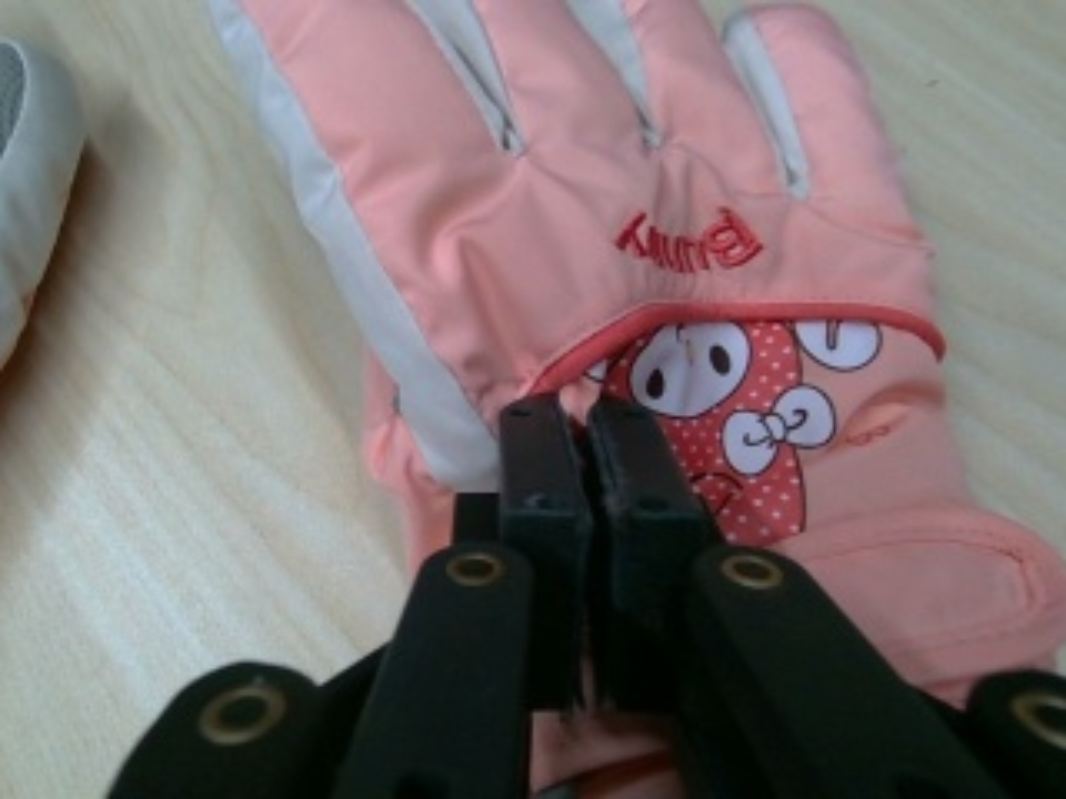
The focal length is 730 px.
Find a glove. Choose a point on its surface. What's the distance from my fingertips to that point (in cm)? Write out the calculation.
Where the fingertips would meet: at (555, 441), depth ≈ 11.2 cm
Glove: at (601, 198), depth ≈ 12.4 cm
Ahead = object depth − fingertip depth = 12.4 − 11.2 = 1.2 cm
Right of the fingertips ≈ 0.9 cm
Down from the fingertips ≈ -4.1 cm
Distance = √(ahead² + right² + down²) = √(1.2² + 0.9² + (-4.1)²) = 4.4 cm
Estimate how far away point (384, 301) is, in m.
0.11
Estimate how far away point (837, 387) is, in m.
0.11
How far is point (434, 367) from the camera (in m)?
0.11
